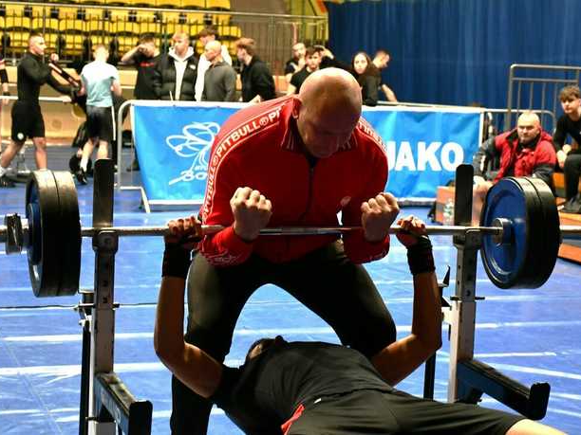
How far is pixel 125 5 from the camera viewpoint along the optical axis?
56.6 ft

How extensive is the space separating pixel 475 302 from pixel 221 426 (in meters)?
1.21

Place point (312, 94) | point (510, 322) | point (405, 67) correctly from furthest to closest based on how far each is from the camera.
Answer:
1. point (405, 67)
2. point (510, 322)
3. point (312, 94)

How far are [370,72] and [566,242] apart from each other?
3913 mm

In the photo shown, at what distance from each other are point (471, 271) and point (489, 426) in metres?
1.18

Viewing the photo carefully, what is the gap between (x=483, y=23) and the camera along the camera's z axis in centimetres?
1422

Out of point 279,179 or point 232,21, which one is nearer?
point 279,179

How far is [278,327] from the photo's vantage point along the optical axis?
5551 mm

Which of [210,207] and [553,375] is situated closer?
[210,207]

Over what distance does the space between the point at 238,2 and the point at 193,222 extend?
16240mm

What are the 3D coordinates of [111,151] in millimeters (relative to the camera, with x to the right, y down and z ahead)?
(-2258, -838, 12789)

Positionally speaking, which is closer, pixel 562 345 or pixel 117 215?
pixel 562 345

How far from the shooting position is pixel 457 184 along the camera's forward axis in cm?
359

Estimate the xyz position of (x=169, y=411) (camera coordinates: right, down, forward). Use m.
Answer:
(-0.50, 0.81, 4.21)

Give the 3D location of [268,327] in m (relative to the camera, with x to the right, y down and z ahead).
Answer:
(-0.12, 0.60, 5.55)

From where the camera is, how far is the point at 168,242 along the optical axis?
2.94m

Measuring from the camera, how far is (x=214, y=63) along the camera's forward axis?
10.8m

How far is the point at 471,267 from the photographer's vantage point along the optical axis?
11.8 feet

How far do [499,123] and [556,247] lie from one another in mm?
10178

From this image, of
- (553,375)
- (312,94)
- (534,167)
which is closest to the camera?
(312,94)

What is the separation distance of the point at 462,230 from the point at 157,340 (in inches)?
47.2

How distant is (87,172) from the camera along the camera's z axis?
450 inches

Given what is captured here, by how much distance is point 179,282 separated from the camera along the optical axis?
2.91 m
